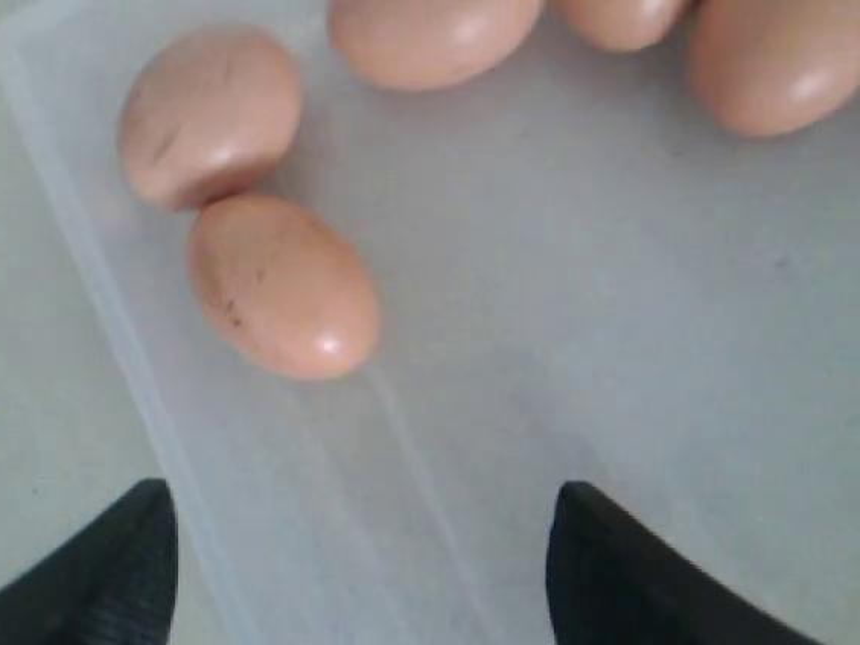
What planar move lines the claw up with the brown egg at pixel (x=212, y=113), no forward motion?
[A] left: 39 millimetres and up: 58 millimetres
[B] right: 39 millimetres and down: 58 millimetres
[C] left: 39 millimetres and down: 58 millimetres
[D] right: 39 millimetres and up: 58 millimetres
[A]
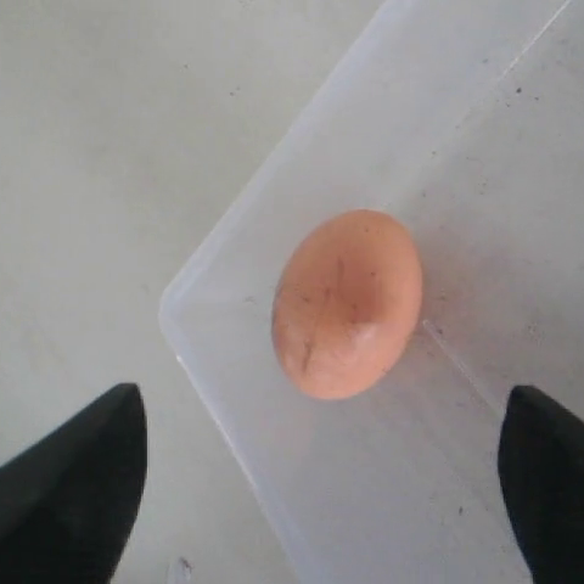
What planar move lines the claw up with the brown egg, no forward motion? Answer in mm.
Right: 6 millimetres and up: 8 millimetres
